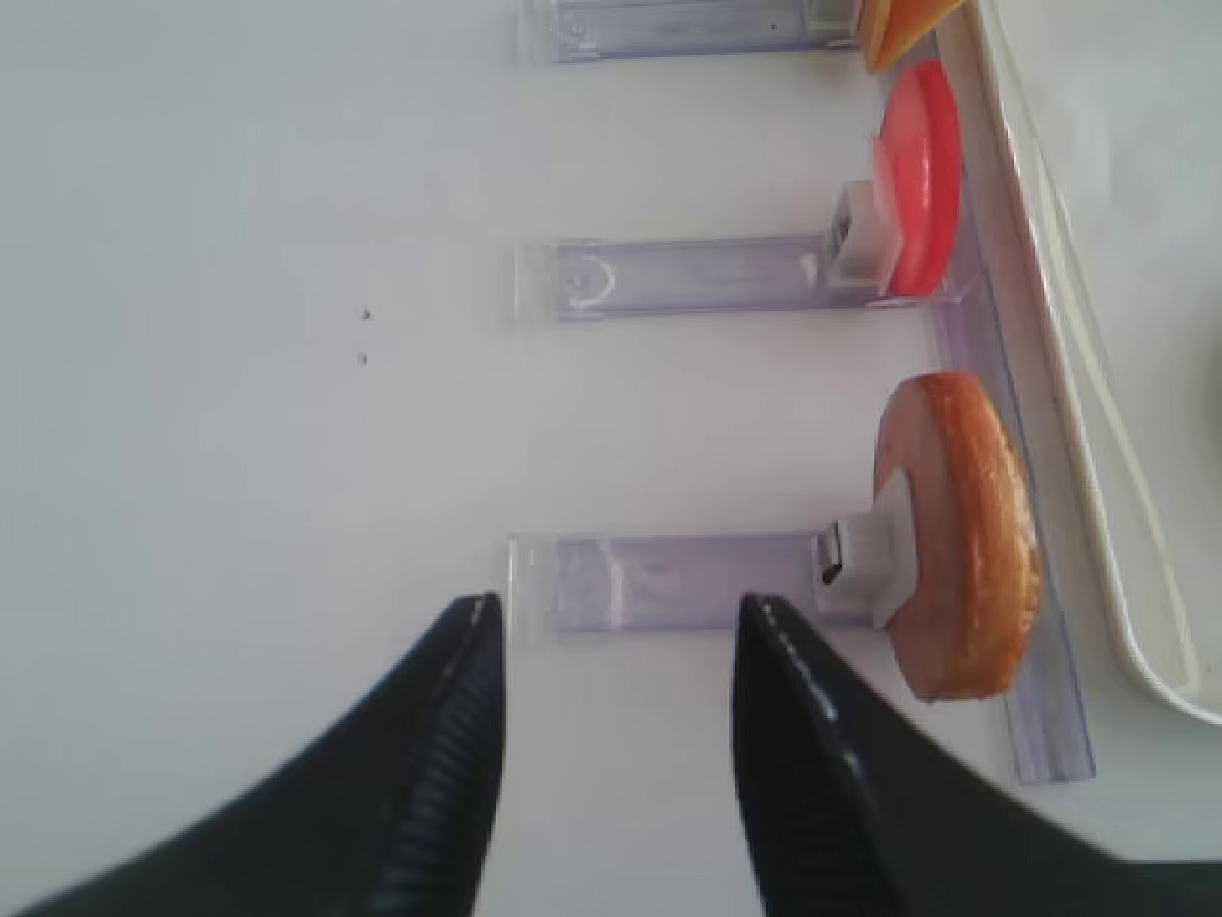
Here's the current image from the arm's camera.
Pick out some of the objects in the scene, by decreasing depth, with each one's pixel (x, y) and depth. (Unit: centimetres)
white tray: [1096, 106], 40.8 cm
red toy tomato slice: [919, 132], 31.5 cm

